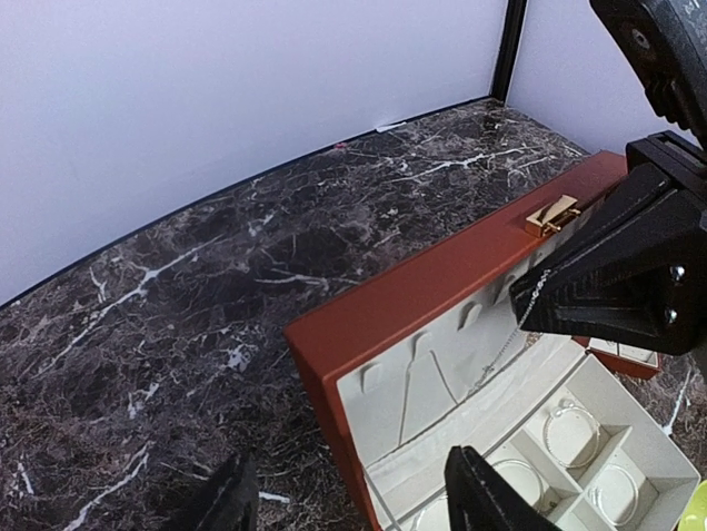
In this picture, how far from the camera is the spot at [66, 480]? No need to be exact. I'd say 24 cm.
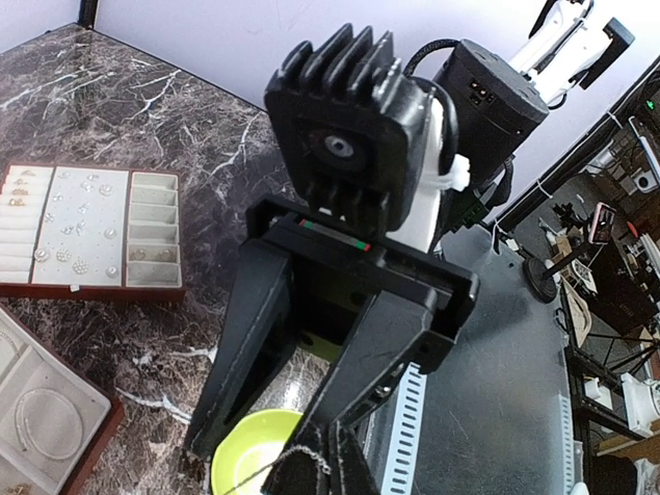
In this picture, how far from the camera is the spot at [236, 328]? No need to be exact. I'd say 11 cm.
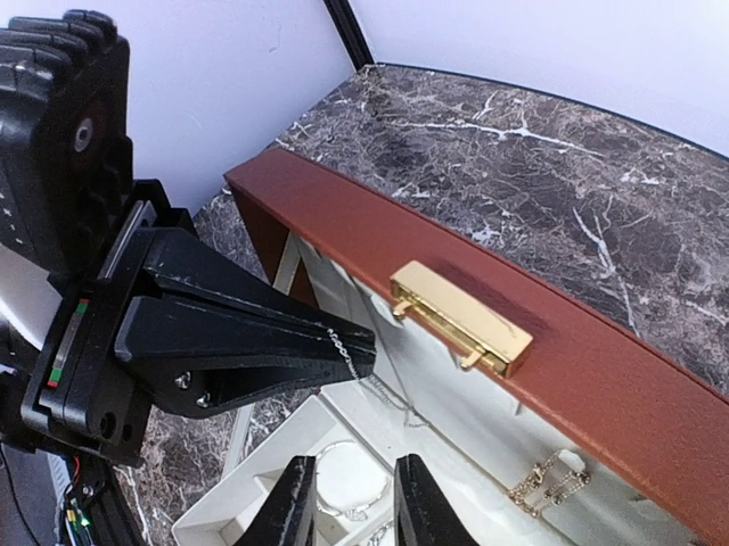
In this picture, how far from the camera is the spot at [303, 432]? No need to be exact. I'd say 28 cm.
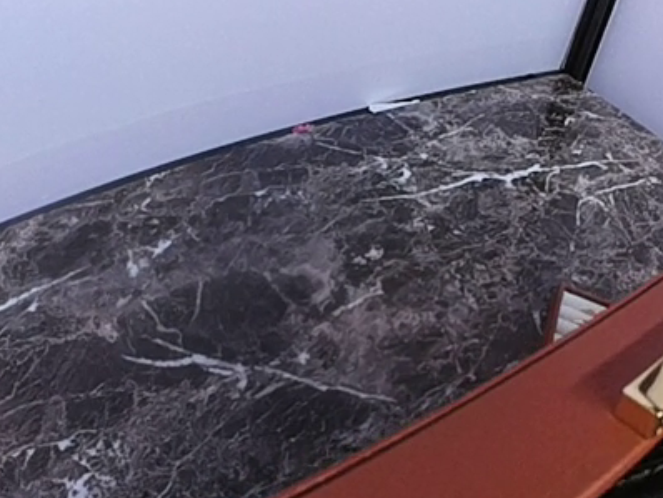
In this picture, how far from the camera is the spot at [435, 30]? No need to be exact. I'd say 59 cm.
